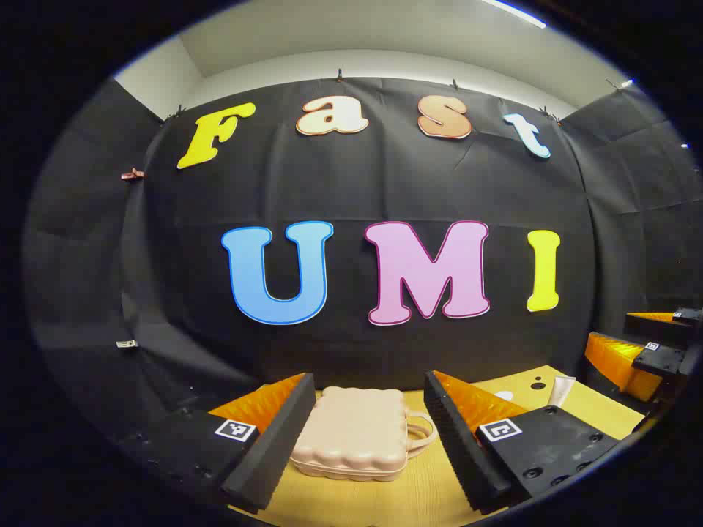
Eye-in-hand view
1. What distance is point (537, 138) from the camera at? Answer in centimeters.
68.0 centimetres
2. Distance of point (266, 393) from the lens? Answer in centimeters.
10.8 centimetres
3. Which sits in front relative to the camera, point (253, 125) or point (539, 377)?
point (539, 377)
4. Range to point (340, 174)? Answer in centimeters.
68.7 centimetres
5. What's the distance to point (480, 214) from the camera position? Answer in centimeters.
65.8 centimetres
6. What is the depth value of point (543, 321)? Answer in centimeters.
62.5 centimetres
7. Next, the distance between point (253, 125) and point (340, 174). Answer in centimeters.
47.2 centimetres
